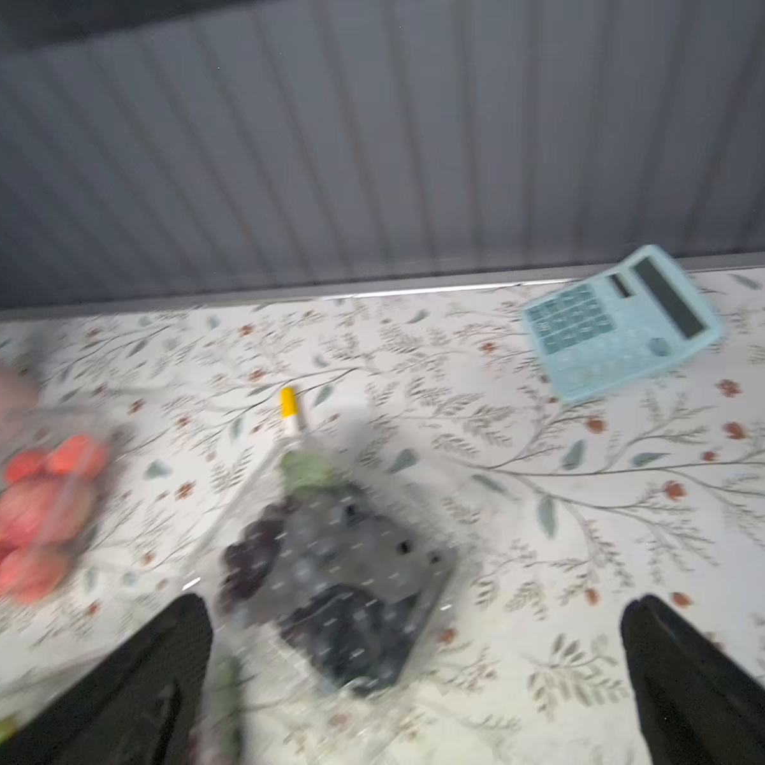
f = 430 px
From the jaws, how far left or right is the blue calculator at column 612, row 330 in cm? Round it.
18 to the right

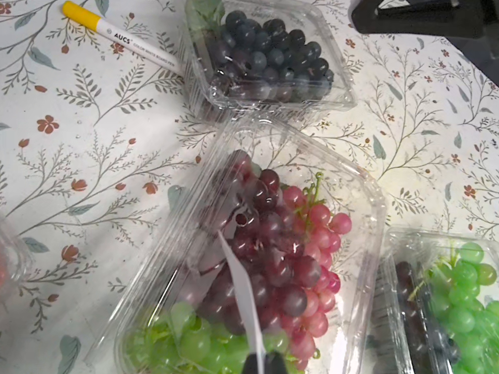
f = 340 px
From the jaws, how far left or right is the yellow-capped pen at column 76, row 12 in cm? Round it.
18 to the left

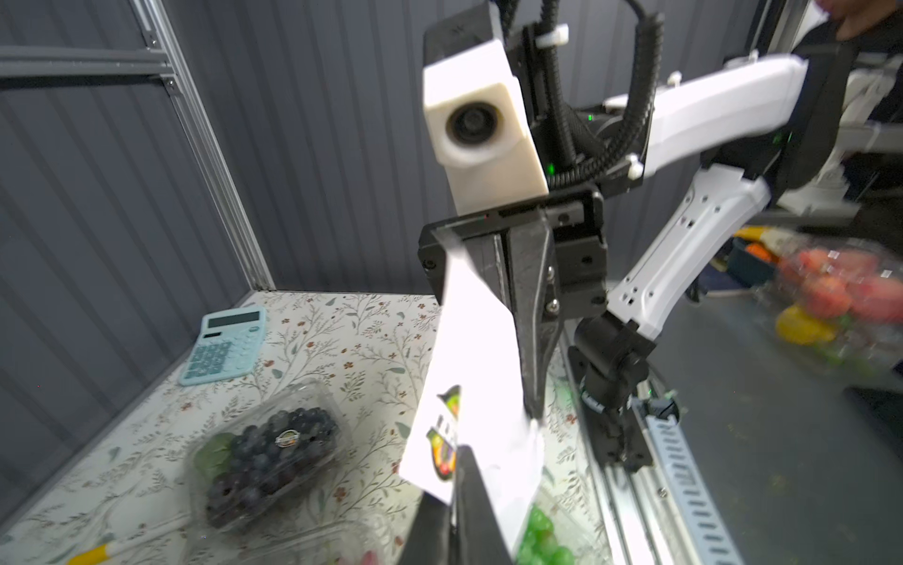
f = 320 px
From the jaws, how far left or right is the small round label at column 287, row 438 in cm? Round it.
20 to the left

